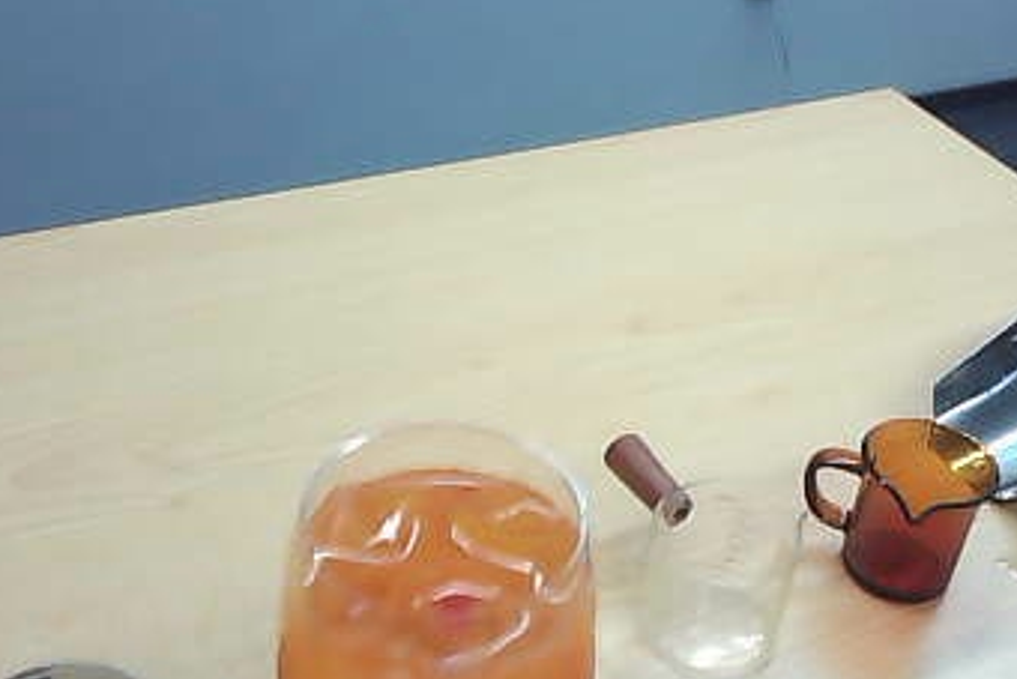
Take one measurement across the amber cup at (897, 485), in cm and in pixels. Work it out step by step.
Real size ~ 7.4 cm
Edges: (853, 573), (930, 420)
Apparent size = sqrt((930 - 853)**2 + (573 - 420)**2) = 171 px
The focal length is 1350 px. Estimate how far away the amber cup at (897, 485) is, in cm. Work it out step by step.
Distance from the camera = focal length * real size / apparent size = 1350 * 7.4 / 171 = 58.4 cm
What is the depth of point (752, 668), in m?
0.547
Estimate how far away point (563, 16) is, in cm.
214.2
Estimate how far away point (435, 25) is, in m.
2.019
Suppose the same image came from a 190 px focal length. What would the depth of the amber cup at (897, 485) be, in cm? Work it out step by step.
Distance from the camera = focal length * real size / apparent size = 190 * 7.4 / 171 = 8.2 cm
